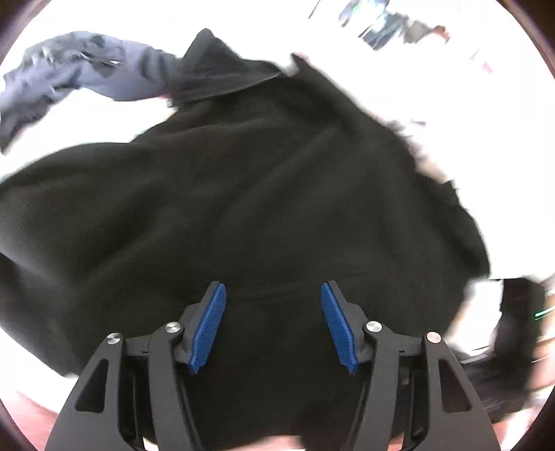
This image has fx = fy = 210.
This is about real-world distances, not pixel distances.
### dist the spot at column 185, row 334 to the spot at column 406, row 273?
Around 7.3 in.

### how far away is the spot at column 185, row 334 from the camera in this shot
Around 2.9 in.

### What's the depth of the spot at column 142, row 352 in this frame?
Around 2.4 in.

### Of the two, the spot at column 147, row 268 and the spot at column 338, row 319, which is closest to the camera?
The spot at column 338, row 319.

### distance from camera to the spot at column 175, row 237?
Around 6.1 in.

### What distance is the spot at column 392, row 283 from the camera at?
Around 6.4 in.

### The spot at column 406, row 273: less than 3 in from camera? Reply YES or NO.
NO.

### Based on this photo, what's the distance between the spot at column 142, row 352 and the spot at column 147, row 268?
Around 3.6 in.

